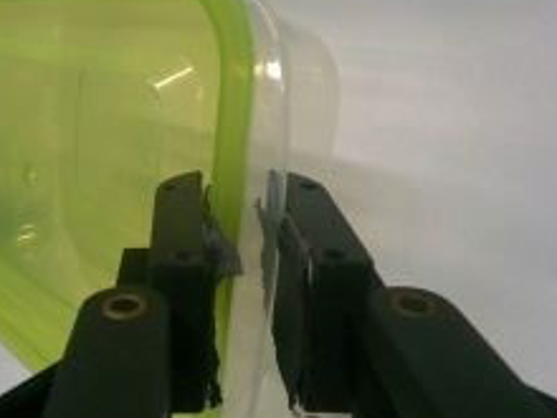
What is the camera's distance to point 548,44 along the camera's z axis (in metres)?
0.159

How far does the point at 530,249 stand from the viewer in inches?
5.69

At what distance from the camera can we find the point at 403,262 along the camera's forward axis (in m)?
0.158

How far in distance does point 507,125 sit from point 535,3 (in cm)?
3.8

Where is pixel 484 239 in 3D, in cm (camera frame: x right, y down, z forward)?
(5.1, 0.7, 15.0)

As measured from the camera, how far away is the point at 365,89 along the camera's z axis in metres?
0.183

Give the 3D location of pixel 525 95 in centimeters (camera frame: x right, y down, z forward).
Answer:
(6.5, -3.1, 15.8)

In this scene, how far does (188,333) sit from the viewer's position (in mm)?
71

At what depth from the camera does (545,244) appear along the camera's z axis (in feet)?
0.470

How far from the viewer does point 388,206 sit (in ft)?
0.545

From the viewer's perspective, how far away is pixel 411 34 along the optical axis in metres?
0.182

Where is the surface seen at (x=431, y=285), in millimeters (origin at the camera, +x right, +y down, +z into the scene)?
(39, 20, 152)

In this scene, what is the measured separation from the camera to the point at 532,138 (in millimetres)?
153

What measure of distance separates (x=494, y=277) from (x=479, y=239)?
10 mm
